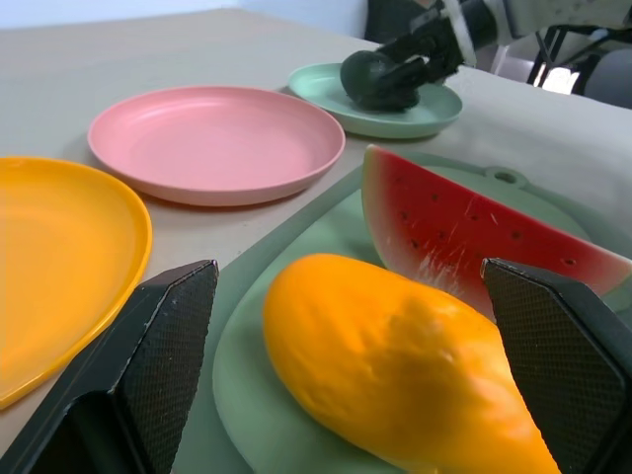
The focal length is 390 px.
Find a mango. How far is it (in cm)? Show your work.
Location: (391, 362)
Endpoints: (376, 456), (454, 298)
Apparent span = sqrt((454 - 376)^2 + (456 - 298)^2) = 176 px
Real span ≈ 5.4 cm
Depth = focal length * real span / apparent span = 390 * 5.4 / 176 = 12.0 cm
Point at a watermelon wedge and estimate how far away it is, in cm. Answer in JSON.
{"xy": [433, 227], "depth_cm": 18.9}
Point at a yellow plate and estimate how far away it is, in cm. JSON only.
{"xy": [75, 227], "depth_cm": 21.8}
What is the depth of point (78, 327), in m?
0.173
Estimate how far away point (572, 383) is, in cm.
6.7
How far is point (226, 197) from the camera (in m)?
0.239
